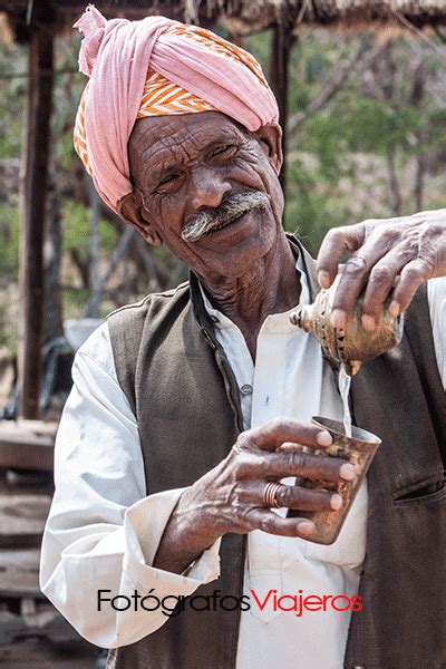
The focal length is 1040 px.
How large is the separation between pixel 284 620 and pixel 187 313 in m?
0.67

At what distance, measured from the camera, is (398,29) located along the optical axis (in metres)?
5.27

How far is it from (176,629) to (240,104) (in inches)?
42.0

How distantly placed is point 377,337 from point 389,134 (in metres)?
8.23

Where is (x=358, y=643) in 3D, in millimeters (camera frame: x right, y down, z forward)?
(251, 573, 1935)

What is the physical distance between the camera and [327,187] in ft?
35.0

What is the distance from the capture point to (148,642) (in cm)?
205

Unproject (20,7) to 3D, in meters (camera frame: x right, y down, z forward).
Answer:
(-1.03, -1.66, 5.29)

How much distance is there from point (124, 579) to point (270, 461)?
366mm

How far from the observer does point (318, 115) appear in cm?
1021

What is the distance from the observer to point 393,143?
984cm

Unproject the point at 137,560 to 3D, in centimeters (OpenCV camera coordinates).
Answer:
(-14, 38, 175)

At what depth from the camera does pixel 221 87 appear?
84.5 inches

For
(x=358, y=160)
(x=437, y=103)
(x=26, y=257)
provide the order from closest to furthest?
(x=26, y=257)
(x=437, y=103)
(x=358, y=160)

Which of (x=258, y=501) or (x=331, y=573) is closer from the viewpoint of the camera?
(x=258, y=501)

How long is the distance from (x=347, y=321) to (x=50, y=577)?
79 cm

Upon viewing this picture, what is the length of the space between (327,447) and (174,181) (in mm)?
831

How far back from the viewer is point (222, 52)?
2219 mm

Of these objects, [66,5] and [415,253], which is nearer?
[415,253]

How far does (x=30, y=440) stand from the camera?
5.27m

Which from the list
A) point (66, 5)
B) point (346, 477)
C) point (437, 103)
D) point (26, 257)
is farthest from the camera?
point (437, 103)

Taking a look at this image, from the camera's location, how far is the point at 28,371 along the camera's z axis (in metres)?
5.95

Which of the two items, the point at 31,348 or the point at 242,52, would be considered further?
the point at 31,348
